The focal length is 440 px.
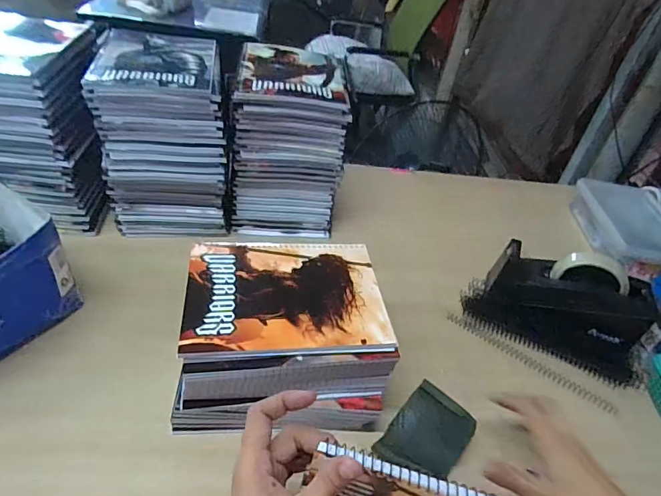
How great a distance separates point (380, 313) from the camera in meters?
0.44

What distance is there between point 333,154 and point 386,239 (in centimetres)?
18.1

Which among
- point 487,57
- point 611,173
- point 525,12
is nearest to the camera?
point 611,173

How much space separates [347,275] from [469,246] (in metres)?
0.37

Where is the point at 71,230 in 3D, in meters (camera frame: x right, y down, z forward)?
(-0.382, -0.025, 0.648)

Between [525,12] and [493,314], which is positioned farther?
[525,12]

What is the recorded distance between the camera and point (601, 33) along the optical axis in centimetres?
108.4

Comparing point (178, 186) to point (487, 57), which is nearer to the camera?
point (178, 186)

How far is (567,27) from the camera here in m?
1.27

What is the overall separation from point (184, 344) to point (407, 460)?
249mm

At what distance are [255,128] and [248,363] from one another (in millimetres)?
358

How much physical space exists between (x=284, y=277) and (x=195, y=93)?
28.2cm

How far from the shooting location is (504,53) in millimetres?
1633

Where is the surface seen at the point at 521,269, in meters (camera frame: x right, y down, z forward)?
(0.274, 0.030, 0.631)

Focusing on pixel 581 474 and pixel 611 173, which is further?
pixel 611 173

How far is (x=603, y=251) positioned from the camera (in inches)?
32.34

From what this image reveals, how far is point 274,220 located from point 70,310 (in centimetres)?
31.4

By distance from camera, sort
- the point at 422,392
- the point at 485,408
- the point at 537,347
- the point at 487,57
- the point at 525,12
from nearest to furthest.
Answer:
1. the point at 422,392
2. the point at 485,408
3. the point at 537,347
4. the point at 525,12
5. the point at 487,57

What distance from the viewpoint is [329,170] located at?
673 millimetres

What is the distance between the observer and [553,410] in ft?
1.41

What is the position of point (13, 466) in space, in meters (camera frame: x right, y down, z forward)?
(-0.304, 0.209, 0.422)

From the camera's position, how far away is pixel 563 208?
3.105 feet

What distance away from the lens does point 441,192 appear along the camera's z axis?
89.8 cm
